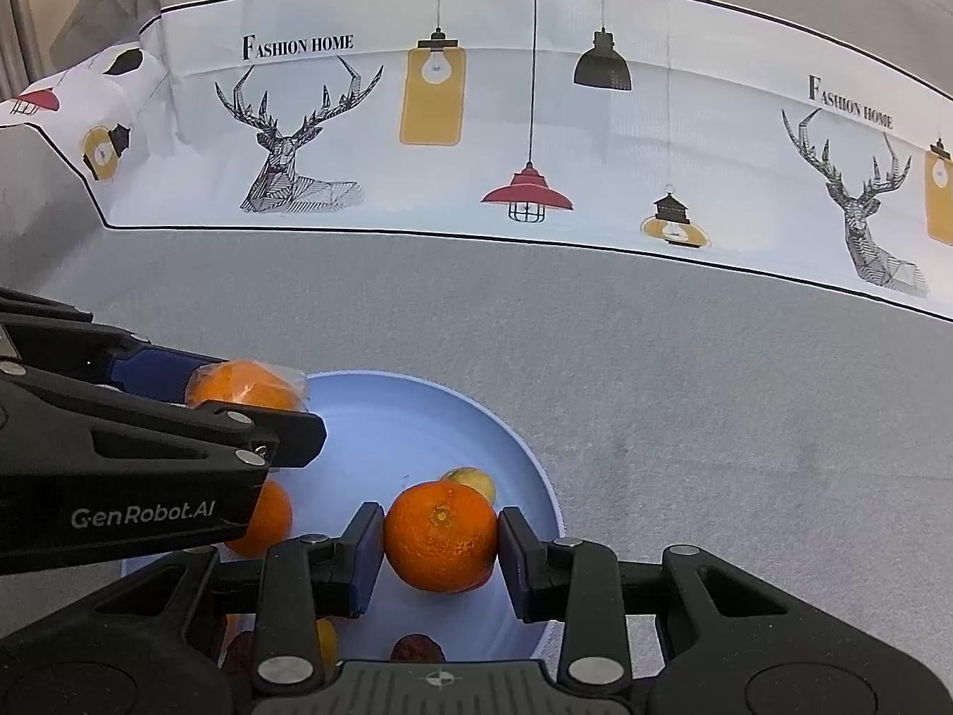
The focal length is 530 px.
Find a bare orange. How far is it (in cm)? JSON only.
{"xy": [441, 537], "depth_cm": 13.8}
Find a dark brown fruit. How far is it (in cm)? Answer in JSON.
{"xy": [415, 648], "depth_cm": 18.7}
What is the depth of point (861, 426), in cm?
27.6
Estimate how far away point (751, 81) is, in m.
0.40
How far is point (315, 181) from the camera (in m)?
0.49
